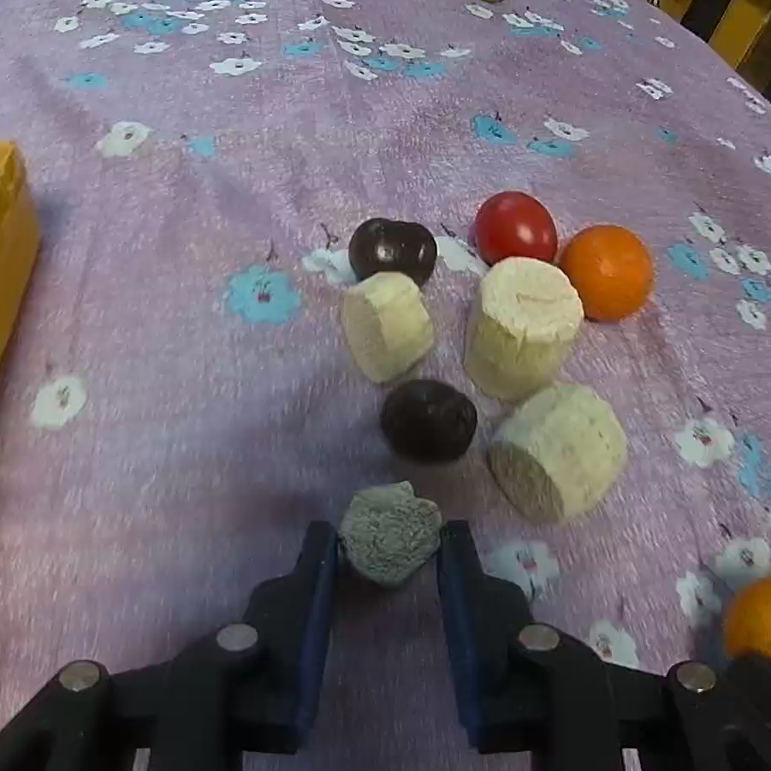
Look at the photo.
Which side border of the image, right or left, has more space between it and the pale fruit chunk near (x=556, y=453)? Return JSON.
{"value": "left"}
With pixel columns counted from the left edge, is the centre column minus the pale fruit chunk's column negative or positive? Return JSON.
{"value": "negative"}
